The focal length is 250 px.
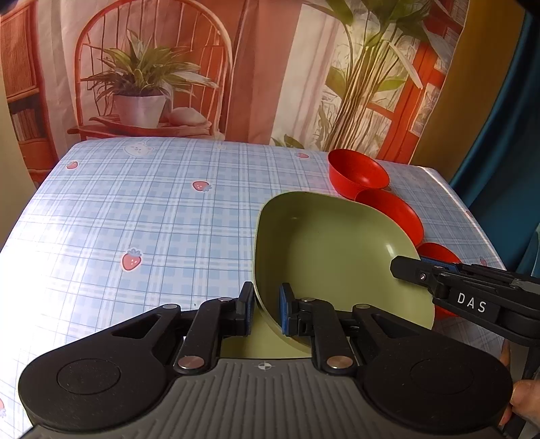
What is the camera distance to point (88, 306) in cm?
22.3

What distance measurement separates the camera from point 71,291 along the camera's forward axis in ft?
0.743

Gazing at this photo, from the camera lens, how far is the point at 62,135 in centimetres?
53.2

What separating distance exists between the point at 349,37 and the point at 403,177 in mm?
352

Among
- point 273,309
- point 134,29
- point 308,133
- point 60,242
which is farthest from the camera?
point 308,133

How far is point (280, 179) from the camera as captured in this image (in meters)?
0.434

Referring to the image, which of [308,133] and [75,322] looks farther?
[308,133]

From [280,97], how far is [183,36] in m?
0.267

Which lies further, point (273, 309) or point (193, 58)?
point (193, 58)

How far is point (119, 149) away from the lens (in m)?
0.427

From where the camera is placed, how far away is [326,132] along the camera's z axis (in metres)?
0.596

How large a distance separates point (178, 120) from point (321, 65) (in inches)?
14.19

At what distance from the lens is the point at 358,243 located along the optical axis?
0.699ft

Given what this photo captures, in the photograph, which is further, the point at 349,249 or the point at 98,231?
the point at 98,231

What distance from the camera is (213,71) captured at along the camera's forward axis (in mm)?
472

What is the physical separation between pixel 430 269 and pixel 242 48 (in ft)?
1.722

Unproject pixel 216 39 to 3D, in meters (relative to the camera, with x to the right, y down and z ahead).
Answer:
(-0.102, -0.394, 0.415)

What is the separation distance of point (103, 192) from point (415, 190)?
2.055 ft

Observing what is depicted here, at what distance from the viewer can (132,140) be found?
460mm

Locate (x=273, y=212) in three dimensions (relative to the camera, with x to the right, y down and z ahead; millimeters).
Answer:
(6, -11, 196)

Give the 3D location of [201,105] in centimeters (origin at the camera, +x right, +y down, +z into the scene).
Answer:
(-15.0, -28.8, 53.5)

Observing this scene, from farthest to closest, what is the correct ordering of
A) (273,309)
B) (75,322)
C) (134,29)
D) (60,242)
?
(134,29)
(60,242)
(75,322)
(273,309)

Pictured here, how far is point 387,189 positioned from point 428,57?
0.367 m
